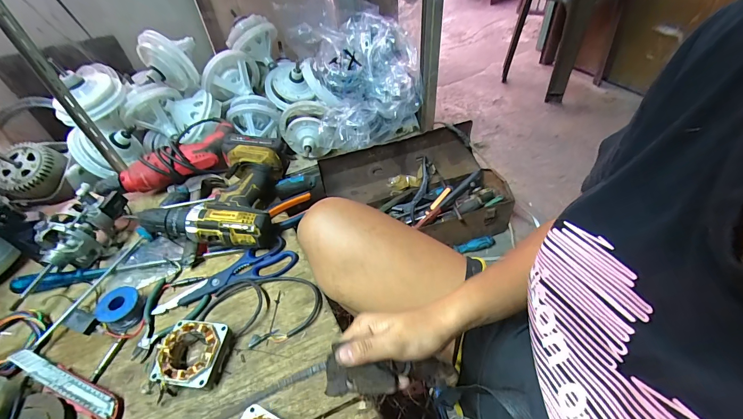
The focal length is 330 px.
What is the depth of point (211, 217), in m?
0.542
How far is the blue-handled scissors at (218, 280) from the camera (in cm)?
51.3
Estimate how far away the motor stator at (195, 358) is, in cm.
42.2
